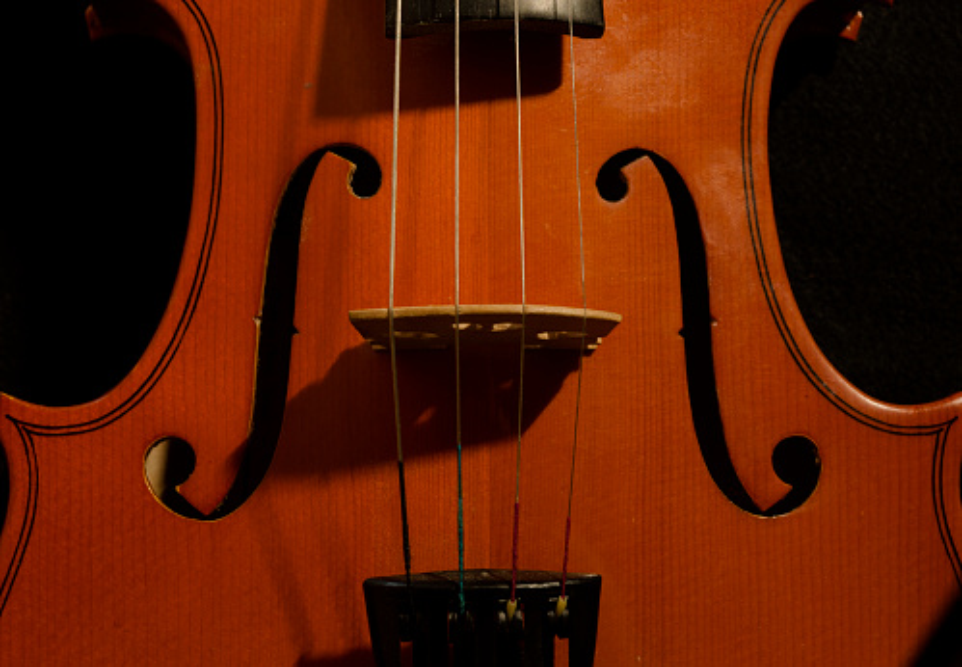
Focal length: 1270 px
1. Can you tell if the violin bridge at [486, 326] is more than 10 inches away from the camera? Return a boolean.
false
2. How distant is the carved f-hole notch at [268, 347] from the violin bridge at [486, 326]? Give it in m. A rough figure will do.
About 0.04 metres.
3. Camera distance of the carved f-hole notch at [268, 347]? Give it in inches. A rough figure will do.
Close to 9 inches.
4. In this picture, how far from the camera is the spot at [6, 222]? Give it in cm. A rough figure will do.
It's roughly 30 centimetres from the lens.
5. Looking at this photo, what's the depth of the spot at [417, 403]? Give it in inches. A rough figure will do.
About 9 inches from the camera.
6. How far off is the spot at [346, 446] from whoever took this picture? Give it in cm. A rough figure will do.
Depth: 23 centimetres.
